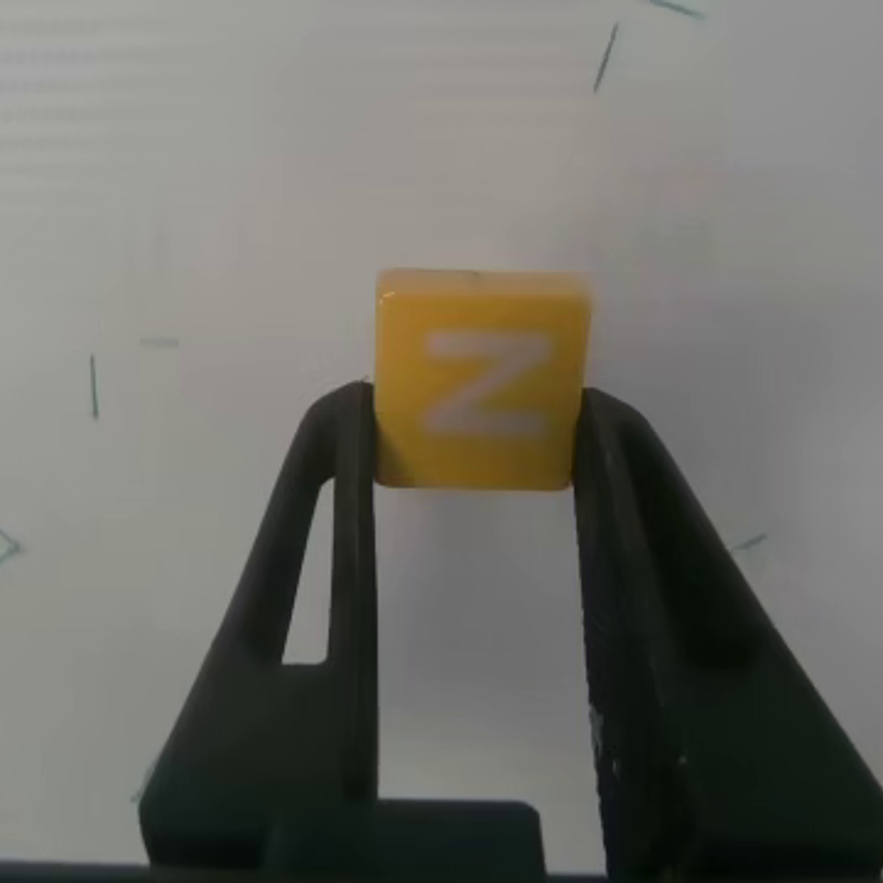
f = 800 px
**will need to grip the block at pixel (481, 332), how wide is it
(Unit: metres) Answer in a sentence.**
The physical width of the block at pixel (481, 332) comes out to 0.031 m.

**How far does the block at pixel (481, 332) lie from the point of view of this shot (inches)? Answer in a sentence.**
The camera is separated from the block at pixel (481, 332) by 4.5 in.

